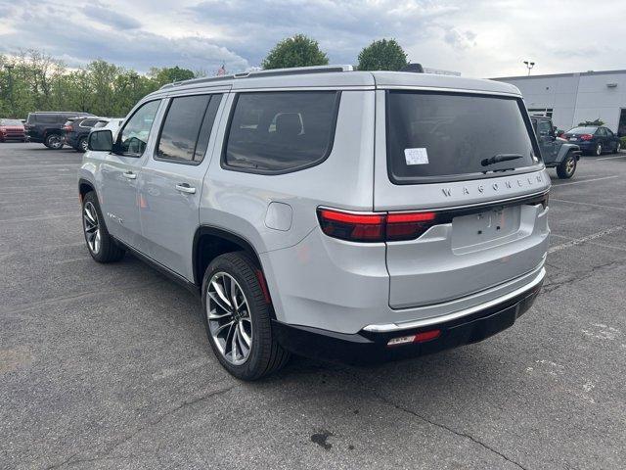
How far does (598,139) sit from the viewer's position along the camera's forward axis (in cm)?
2323

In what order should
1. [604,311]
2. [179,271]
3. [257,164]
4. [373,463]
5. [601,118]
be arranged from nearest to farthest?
[373,463]
[257,164]
[179,271]
[604,311]
[601,118]

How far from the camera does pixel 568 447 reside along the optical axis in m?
2.55

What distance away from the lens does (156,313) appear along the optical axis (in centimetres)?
418

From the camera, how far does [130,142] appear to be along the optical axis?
439 centimetres

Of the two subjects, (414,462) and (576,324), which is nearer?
(414,462)

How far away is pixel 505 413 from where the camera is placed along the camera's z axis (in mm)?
2850

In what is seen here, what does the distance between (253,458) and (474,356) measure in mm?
1836

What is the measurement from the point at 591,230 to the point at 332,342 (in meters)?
6.91

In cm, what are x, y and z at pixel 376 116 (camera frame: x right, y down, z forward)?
(30, -57, 236)

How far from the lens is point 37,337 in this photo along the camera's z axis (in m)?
3.72

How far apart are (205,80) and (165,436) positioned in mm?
2474

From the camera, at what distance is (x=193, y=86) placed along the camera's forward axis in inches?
147

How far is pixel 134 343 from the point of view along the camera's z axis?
3646 mm

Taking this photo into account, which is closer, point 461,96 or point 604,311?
point 461,96

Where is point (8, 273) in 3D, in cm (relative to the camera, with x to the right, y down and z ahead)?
(-324, 41, 518)

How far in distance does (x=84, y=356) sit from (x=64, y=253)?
9.73ft

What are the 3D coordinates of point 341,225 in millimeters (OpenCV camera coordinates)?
(136, -44, 2295)

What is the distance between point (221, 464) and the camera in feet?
7.85

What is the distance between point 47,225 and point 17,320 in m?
3.92

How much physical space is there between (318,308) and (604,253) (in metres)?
5.50

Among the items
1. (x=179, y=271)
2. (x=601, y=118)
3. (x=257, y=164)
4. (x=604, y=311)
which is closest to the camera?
(x=257, y=164)

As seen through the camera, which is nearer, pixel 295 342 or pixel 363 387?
pixel 295 342
